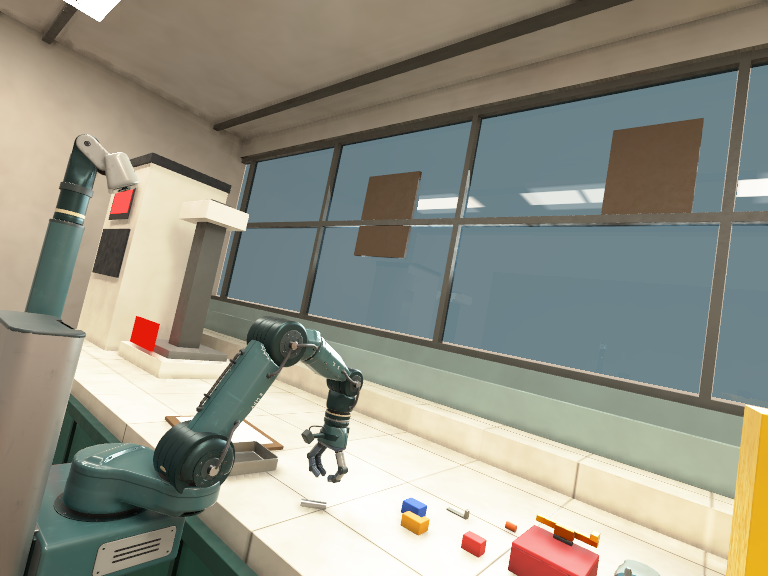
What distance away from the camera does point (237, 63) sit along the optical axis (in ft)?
11.262

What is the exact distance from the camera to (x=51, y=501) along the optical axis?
0.654 m

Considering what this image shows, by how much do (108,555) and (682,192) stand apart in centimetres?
263.8

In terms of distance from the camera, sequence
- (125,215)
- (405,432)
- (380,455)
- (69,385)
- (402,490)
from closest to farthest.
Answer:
(69,385) → (402,490) → (380,455) → (405,432) → (125,215)

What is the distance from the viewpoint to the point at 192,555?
3.815 ft

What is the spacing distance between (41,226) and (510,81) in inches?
164.47

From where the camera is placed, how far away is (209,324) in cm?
347.2

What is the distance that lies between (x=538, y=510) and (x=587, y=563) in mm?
395

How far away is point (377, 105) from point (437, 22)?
3.826 ft

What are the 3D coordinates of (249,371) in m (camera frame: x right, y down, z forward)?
(-0.237, 0.147, 0.713)

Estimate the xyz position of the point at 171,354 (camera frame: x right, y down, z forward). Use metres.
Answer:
(-1.060, 0.332, 2.016)

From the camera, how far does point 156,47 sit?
342.8 centimetres

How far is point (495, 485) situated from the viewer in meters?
1.336

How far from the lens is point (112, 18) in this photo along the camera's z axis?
124.02 inches

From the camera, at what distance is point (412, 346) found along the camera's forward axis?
290.3 cm

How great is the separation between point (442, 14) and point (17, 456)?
9.364ft

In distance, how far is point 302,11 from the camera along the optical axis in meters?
2.685

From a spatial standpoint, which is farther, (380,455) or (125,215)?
(125,215)

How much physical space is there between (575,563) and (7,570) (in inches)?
36.67

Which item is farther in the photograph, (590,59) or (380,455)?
(590,59)

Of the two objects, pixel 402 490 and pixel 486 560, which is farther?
pixel 402 490

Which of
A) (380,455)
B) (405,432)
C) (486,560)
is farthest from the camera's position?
(405,432)

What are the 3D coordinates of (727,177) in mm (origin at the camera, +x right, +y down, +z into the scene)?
(1697, -546, 1996)
